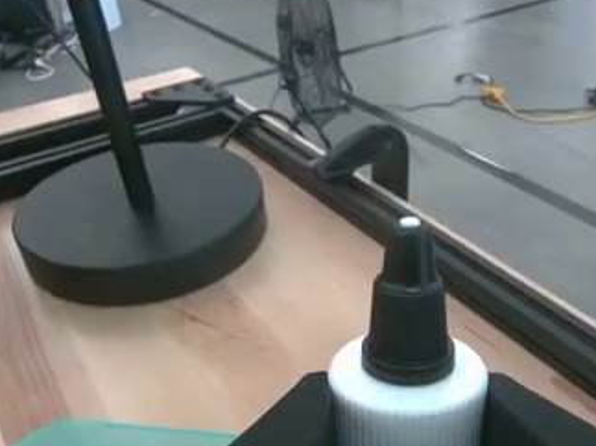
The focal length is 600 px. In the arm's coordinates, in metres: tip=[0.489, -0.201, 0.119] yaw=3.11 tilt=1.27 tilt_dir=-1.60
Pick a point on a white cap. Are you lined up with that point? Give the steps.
White cap: at (410, 426)
Where the gripper would land if lowered vertically: (406, 395)
Error right in the picture ≈ -0.002 m
Error up in the picture ≈ -0.015 m
Picture right, in the arm's axes = (cos(yaw), sin(yaw)) = (cos(3.11), sin(3.11)) = (-1.000, 0.032)
Picture up, in the arm's axes = (-sin(yaw), cos(yaw)) = (-0.032, -1.000)
Move = error right · picture right + error up · picture up = -0.002 · (-1.000, 0.032) + (-0.015) · (-0.032, -1.000) = (0.002, 0.015) m
New position = tip + move = (0.489, -0.201) + (0.002, 0.015) = (0.491, -0.186) m
Length of the move = √(0.002² + 0.015²) = 0.015 m
Lined up (within 0.02 m)? 0.015 < 0.02, so yes
